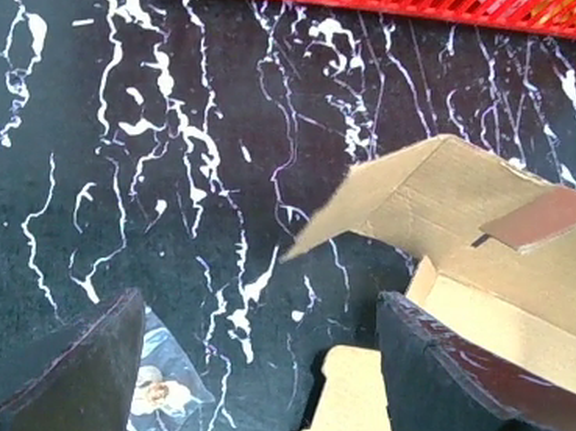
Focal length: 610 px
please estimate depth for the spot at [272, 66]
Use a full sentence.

The camera sees the spot at [272, 66] at a depth of 37.5 centimetres.

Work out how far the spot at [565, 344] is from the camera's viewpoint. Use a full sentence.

The spot at [565, 344] is at a depth of 34.1 centimetres.

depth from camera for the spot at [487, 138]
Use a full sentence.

The spot at [487, 138] lies at roughly 41.0 centimetres from the camera.

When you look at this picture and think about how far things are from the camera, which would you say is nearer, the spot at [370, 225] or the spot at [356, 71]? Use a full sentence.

Of the spot at [356, 71] and the spot at [370, 225], the one nearer the lens is the spot at [370, 225].

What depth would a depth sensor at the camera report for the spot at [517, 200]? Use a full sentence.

The estimated depth of the spot at [517, 200] from the camera is 26.5 centimetres.

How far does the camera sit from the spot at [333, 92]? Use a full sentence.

The estimated depth of the spot at [333, 92] from the camera is 38.2 centimetres.

